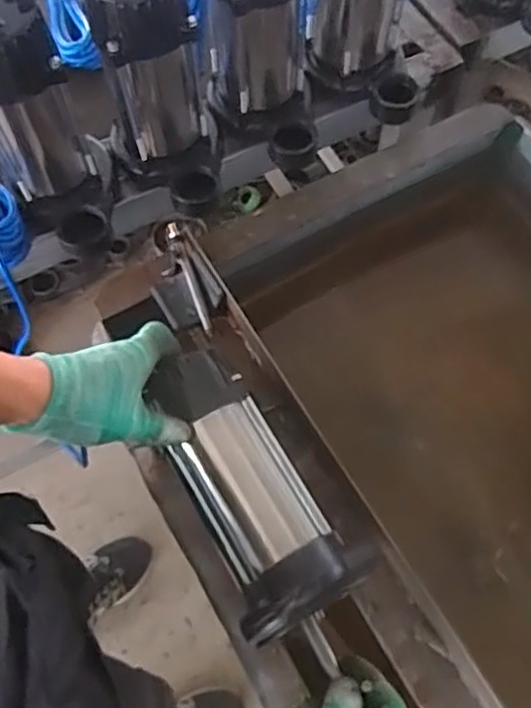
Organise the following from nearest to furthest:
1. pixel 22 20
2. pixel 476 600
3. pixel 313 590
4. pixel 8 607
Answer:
pixel 8 607 < pixel 313 590 < pixel 22 20 < pixel 476 600

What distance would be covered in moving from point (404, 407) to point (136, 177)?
431 mm

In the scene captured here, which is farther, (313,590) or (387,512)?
(387,512)

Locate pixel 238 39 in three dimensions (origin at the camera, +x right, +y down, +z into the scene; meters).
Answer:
(-0.027, -0.310, 0.654)

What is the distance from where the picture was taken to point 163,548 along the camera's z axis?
4.432 ft

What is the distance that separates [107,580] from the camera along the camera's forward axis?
126.1cm

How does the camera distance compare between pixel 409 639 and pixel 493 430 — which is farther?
pixel 493 430

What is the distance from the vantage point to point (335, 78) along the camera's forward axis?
0.773 m

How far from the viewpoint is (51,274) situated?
5.118 feet

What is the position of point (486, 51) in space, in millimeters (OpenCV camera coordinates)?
(294, -402, 880)

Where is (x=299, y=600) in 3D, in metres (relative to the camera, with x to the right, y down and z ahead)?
(0.022, 0.156, 0.429)

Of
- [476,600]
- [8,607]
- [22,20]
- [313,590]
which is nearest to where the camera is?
[8,607]

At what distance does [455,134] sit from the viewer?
787 mm

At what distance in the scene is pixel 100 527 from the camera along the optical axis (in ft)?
4.507

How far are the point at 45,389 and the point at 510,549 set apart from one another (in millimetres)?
583

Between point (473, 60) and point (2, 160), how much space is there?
607 mm

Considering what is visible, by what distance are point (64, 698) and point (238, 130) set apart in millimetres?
593

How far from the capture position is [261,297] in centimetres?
81.6

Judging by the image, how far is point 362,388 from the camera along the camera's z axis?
0.863 meters

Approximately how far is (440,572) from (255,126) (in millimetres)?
561

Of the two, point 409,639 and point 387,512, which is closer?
point 409,639

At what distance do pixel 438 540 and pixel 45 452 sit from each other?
2.593 ft

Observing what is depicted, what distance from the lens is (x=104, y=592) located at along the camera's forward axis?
49.68 inches
